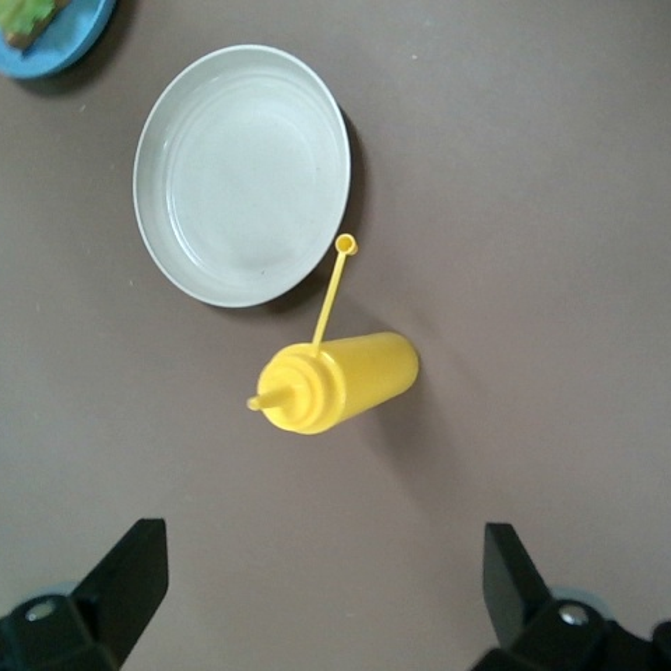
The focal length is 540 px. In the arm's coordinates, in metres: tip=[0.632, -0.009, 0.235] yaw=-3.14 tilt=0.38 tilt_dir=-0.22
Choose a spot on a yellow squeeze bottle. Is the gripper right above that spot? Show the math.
Yellow squeeze bottle: pixel (316, 383)
Spot straight below the gripper: (467, 409)
Gap right in the image ≈ -0.050 m
Gap up in the image ≈ 0.033 m
Image right, in the arm's axes = (cos(yaw), sin(yaw)) = (cos(-3.14), sin(-3.14)) = (-1.000, -0.002)
Image up, in the arm's axes = (-sin(yaw), cos(yaw)) = (0.002, -1.000)
Move = gap right × image right + gap up × image up = -0.050 × (-1.000, -0.002) + 0.033 × (0.002, -1.000) = (0.050, -0.033) m
Goal = tip + move = (0.632, -0.009) + (0.050, -0.033) = (0.682, -0.042) m
Distance to move = √(0.050² + (-0.033)²) = 0.060 m
Lined up (within 0.02 m)? 0.060 ≥ 0.02, so no
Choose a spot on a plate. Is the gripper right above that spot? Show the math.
Plate: pixel (242, 174)
Spot straight below the gripper: (467, 409)
Gap right in the image ≈ -0.179 m
Gap up in the image ≈ 0.182 m
Image right, in the arm's axes = (cos(yaw), sin(yaw)) = (cos(-3.14), sin(-3.14)) = (-1.000, -0.002)
Image up, in the arm's axes = (-sin(yaw), cos(yaw)) = (0.002, -1.000)
Move = gap right × image right + gap up × image up = -0.179 × (-1.000, -0.002) + 0.182 × (0.002, -1.000) = (0.179, -0.182) m
Goal = tip + move = (0.632, -0.009) + (0.179, -0.182) = (0.811, -0.191) m
Distance to move = √(0.179² + (-0.182)²) = 0.255 m
Lined up (within 0.02 m)? 0.255 ≥ 0.02, so no
